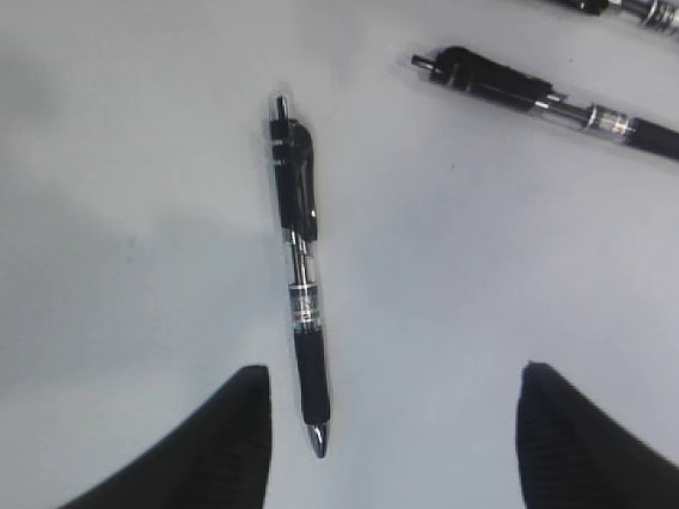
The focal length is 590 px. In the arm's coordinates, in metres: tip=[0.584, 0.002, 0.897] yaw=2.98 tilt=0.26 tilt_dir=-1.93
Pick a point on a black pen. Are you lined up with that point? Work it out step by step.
Black pen: pixel (458, 68)
Going straight down, the gripper lands at: (374, 292)
Gap right in the image ≈ 0.032 m
Gap up in the image ≈ 0.090 m
Image right, in the arm's axes = (cos(yaw), sin(yaw)) = (cos(2.98), sin(2.98)) = (-0.987, 0.161)
Image up, in the arm's axes = (-sin(yaw), cos(yaw)) = (-0.161, -0.987)
Move = gap right × image right + gap up × image up = 0.032 × (-0.987, 0.161) + 0.090 × (-0.161, -0.987) = (-0.046, -0.084) m
New position = tip + move = (0.584, 0.002) + (-0.046, -0.084) = (0.538, -0.082) m
Distance to move = √((-0.046)² + (-0.084)²) = 0.096 m
Lined up (within 0.02 m)? 0.096 ≥ 0.02, so no
